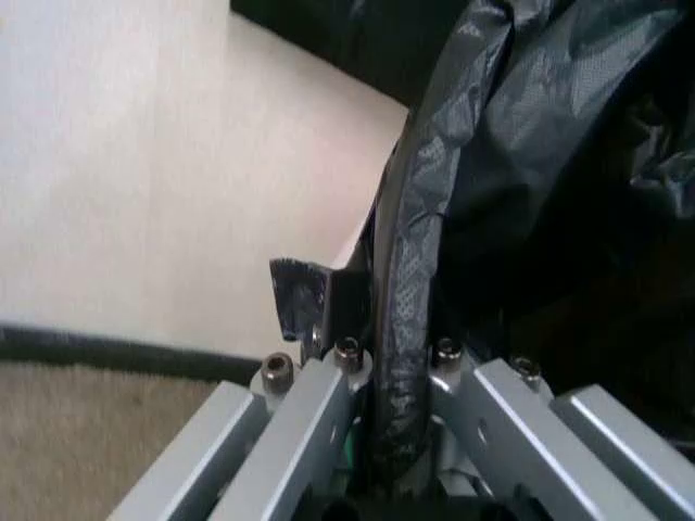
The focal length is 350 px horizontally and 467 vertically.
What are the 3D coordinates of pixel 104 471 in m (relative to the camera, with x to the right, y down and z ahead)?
(-0.284, 0.185, 0.411)

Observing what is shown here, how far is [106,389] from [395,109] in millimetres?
446

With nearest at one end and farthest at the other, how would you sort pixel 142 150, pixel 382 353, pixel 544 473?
pixel 544 473, pixel 382 353, pixel 142 150

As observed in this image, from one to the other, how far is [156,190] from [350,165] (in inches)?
7.27

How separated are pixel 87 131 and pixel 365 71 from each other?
0.233 metres

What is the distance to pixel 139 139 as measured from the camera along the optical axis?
301 millimetres

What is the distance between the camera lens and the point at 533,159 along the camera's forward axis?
11.4cm

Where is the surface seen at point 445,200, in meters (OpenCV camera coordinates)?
(0.025, -0.012, 0.089)

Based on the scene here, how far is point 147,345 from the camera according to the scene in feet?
1.510

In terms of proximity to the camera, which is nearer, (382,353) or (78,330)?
(382,353)

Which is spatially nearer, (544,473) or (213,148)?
(544,473)

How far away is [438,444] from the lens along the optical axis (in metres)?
0.094

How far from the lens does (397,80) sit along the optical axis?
275 mm

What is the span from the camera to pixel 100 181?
31.8 cm

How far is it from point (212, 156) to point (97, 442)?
314 mm

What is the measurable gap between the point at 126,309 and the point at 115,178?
15.3cm

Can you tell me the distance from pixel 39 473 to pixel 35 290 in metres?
0.153

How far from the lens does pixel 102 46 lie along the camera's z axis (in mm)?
255

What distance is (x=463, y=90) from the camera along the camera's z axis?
0.089m

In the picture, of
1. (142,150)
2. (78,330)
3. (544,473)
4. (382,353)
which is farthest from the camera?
(78,330)

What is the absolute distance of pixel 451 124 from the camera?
0.088 m

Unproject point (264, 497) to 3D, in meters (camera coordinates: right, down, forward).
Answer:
(-0.014, 0.030, 0.059)
